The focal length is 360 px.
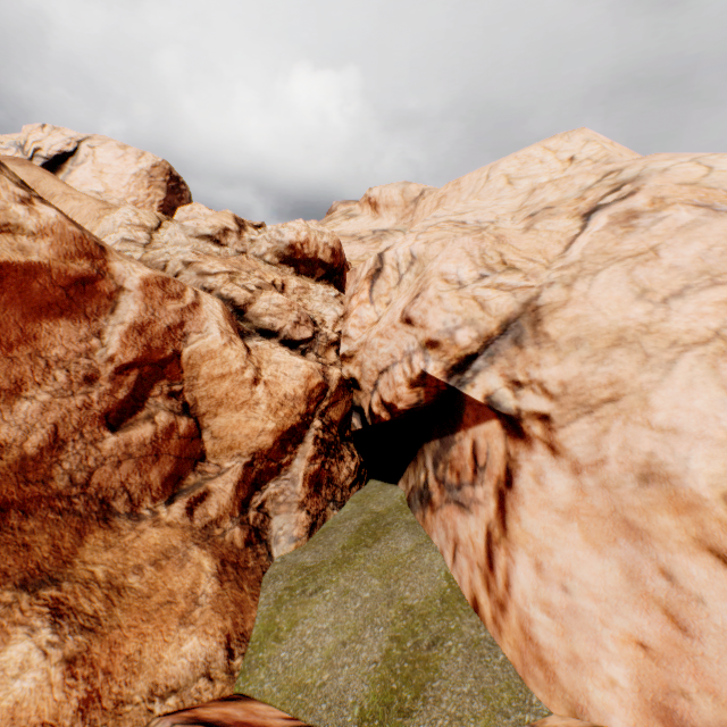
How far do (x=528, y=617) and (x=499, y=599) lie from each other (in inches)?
31.3

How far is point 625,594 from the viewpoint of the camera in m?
4.75

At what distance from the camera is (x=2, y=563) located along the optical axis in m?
5.11

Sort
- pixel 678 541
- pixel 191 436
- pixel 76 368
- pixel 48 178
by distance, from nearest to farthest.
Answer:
1. pixel 678 541
2. pixel 76 368
3. pixel 191 436
4. pixel 48 178

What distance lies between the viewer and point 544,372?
21.9 feet

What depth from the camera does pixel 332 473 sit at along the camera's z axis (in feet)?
40.0

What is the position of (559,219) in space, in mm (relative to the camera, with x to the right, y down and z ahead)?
(4944, -3626, 9172)

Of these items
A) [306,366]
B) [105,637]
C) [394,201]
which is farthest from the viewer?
[394,201]

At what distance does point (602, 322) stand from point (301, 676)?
8.62m

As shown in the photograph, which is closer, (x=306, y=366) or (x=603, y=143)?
(x=306, y=366)

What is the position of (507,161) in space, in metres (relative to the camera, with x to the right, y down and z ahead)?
(6.47, -9.08, 16.38)

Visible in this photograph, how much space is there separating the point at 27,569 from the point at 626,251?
11.5 meters

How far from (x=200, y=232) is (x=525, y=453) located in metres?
11.8

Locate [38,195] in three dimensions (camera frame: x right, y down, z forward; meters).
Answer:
(-5.95, -3.06, 6.65)

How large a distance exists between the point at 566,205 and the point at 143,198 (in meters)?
85.7

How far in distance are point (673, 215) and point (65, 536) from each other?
12.6 metres

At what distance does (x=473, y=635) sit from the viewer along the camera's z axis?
6.90 metres

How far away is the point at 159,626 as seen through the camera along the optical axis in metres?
6.49

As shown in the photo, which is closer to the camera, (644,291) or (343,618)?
(644,291)

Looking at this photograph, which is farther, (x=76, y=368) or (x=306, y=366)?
(x=306, y=366)

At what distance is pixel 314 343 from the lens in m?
12.3

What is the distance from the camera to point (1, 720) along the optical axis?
436cm

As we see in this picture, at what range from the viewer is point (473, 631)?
6.99 metres
